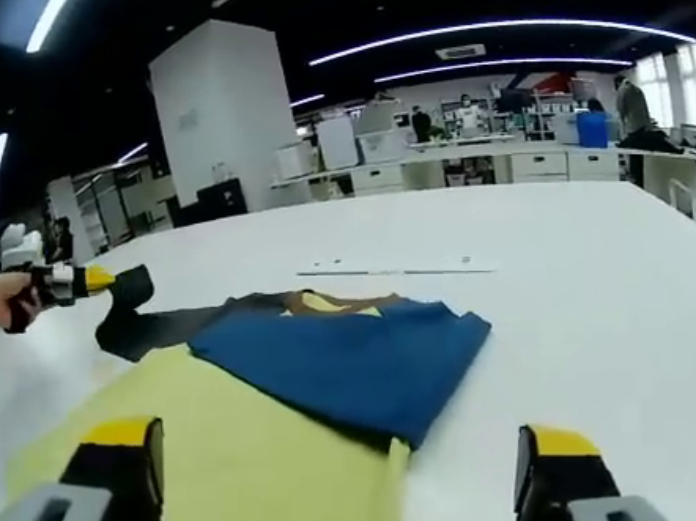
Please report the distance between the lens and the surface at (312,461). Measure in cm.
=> About 17.9 cm.
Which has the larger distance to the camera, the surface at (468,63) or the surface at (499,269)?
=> It would be the surface at (468,63).
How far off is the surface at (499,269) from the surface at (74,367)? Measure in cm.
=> Looks like 59.2 cm.
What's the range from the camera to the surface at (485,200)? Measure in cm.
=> Roughly 73.4 cm from the viewpoint.
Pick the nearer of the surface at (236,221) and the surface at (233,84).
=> Pretty sure it's the surface at (236,221).
